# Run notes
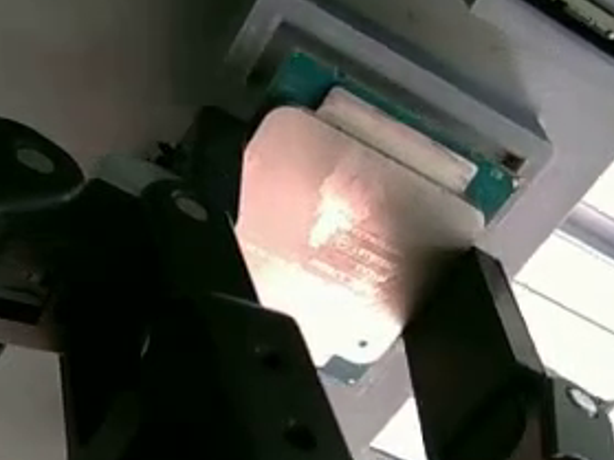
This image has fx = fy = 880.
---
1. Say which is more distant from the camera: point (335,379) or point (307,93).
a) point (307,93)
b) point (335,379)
b)
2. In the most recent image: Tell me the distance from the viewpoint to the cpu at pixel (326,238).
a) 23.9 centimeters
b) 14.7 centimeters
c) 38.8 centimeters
b)
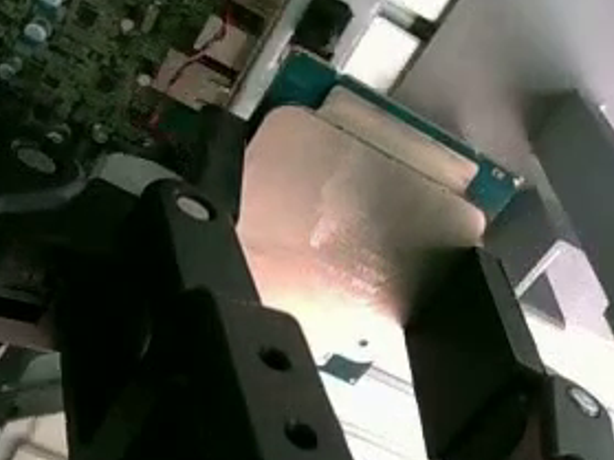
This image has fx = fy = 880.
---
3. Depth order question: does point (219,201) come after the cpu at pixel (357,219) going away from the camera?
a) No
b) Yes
a)
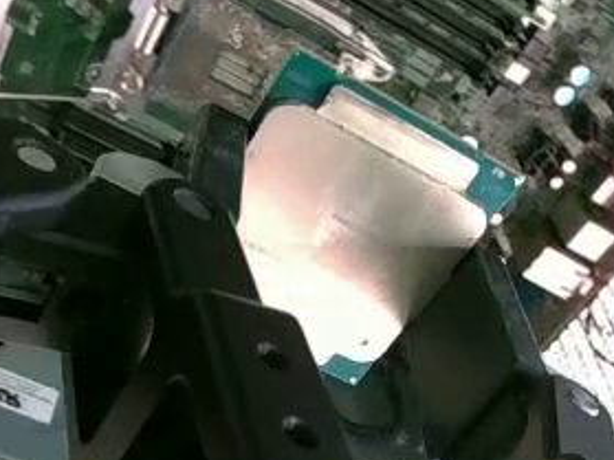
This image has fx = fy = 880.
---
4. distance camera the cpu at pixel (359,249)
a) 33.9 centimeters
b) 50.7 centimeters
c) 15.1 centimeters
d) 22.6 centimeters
c)
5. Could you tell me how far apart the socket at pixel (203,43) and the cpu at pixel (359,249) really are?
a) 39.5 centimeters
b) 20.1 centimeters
b)
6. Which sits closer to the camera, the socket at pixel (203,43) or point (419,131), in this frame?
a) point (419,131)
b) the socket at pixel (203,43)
a)
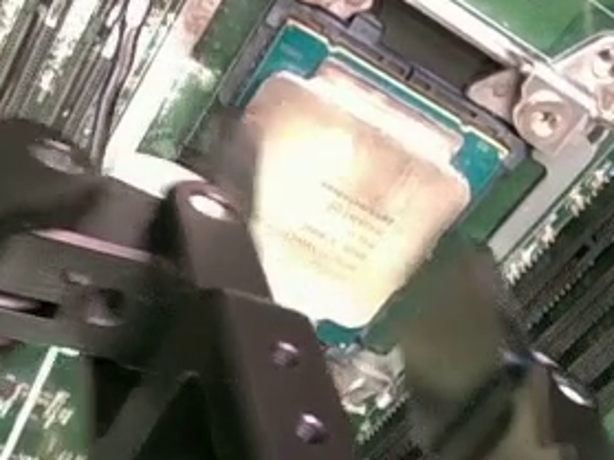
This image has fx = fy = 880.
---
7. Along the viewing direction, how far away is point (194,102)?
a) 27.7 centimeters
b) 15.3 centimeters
b)
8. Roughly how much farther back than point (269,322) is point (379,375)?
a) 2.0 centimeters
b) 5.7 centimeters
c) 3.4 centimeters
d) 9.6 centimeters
d)
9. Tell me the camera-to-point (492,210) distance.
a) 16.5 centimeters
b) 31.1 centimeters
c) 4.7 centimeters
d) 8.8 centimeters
a)
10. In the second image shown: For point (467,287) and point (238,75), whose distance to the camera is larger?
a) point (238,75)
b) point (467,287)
a)
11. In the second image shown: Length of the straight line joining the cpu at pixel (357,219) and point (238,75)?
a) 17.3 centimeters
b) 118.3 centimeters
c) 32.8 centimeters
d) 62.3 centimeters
a)
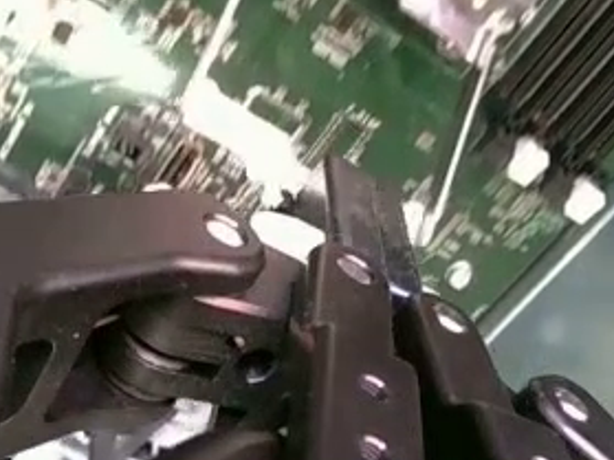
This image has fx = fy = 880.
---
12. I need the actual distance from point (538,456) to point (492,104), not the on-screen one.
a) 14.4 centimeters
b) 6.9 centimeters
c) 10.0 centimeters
a)
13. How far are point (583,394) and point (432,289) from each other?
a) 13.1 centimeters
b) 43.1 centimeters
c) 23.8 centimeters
a)
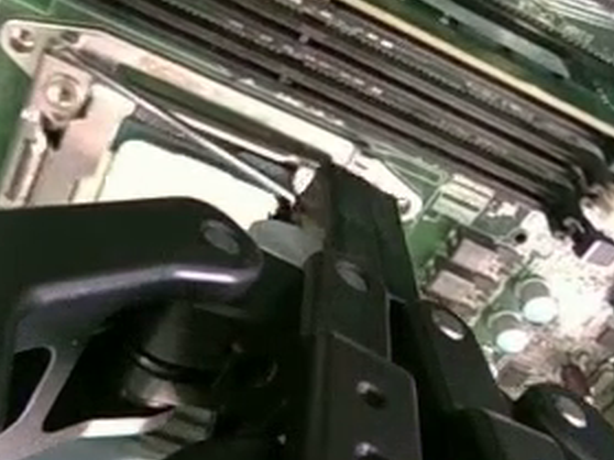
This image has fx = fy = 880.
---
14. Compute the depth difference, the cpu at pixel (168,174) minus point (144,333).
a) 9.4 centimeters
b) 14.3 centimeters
a)
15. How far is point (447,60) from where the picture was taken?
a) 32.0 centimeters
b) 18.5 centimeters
b)
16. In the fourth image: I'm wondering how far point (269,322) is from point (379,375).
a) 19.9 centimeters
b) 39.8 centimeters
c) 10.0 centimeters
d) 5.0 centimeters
c)
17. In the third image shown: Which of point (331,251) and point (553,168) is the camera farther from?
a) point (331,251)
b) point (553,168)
b)
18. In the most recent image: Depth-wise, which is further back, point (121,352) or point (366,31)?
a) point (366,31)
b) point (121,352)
a)
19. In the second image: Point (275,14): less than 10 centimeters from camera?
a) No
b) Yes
a)
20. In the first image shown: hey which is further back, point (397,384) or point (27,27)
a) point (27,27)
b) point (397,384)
b)
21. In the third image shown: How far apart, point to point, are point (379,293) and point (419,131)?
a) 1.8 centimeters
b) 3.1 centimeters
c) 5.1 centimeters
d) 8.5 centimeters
b)
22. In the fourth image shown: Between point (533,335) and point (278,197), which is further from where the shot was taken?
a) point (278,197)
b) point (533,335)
b)
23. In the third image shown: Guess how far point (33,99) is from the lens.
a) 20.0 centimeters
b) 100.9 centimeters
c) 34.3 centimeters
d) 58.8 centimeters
c)
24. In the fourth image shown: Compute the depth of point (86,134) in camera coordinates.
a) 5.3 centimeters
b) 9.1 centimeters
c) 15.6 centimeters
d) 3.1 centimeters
c)
